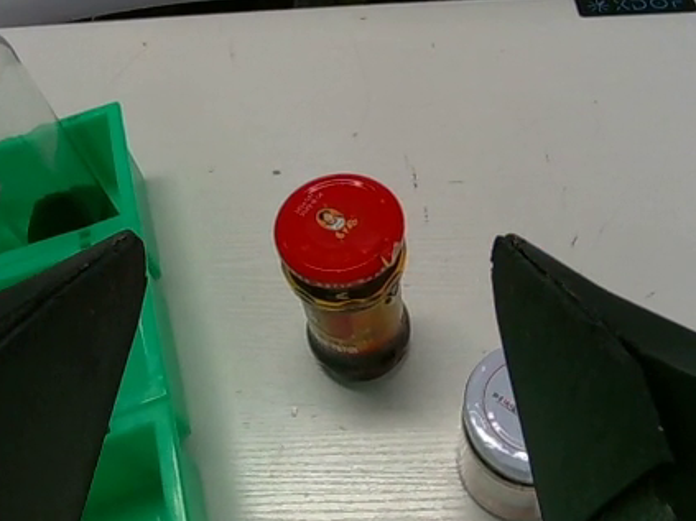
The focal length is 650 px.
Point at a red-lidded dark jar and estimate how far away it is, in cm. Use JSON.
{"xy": [341, 267], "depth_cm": 31.0}
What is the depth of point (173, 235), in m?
0.499
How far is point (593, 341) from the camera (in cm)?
9.0
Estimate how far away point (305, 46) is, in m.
0.625
